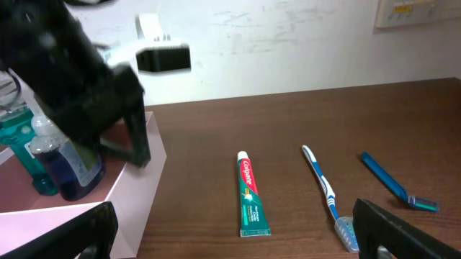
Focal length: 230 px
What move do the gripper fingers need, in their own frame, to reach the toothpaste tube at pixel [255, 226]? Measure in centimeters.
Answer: That's 3.0 cm right, 14.3 cm down and 12.6 cm forward.
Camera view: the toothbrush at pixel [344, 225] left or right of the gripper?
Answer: Pretty sure it's right.
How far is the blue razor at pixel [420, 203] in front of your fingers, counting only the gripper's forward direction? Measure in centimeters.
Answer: I'd say 13.9 cm.
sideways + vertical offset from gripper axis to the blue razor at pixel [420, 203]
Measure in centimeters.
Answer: The alignment correction needed for the blue razor at pixel [420, 203] in the gripper's own frame is 22.3 cm right and 12.1 cm down.
